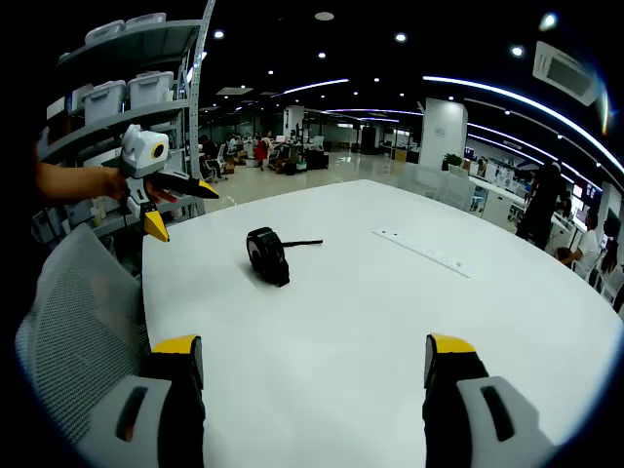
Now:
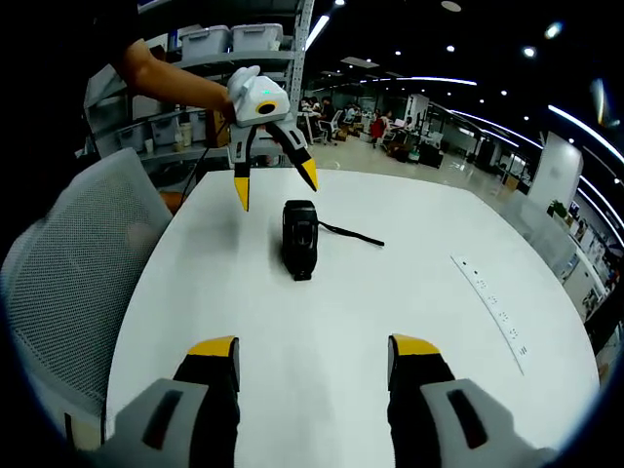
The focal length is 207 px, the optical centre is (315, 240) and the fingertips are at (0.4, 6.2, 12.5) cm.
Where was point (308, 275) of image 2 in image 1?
[287, 279]
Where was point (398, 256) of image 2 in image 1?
[338, 247]
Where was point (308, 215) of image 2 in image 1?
[273, 236]
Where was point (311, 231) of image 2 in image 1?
[279, 246]
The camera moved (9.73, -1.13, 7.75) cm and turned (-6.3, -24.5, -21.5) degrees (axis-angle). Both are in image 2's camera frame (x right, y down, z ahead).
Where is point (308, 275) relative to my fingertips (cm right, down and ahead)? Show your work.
Same point in image 1: (287, 279)
Lens distortion: small
Without the rotation = (287, 279) rotated by (6.3, 24.5, 21.5) degrees = (367, 260)
Parallax in x = 367 - 308 = 59 px
Pixels from centre = 367 - 315 = 52 px
Depth = (focal length × move right - pixels from centre × move ahead) / parallax = (207 × 9.73 - 52 × 7.75) / 59 = (2014.11 - 403) / 59 = 1611.11 / 59 = 27.3 cm
Right of the camera = (x - centre x) × depth / focal length = (308 - 315) × 27.3 / 207 = -0.9 cm
Down from the camera = (y - centre y) × depth / focal length = (275 - 240) × 27.3 / 207 = 4.6 cm
Offset = (right, down, depth) - fingertips = (-0.9, 4.6, 27.3) - (0.4, 6.2, 12.5) = (-1.3, -1.6, 14.8) cm
Between the fingers? no
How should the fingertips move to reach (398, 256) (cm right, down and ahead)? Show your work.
Same point in image 1: (338, 247)
Lens distortion: too large to triangulate
Depth by eye ≈ 34.7 cm
Right of the camera ≈ 14.8 cm
Down from the camera ≈ 2.9 cm
Offset = (right, down, depth) - fingertips = (14.8, 2.9, 34.7) - (0.4, 6.2, 12.5) = (14.4, -3.3, 22.2) cm
Between the fingers? no
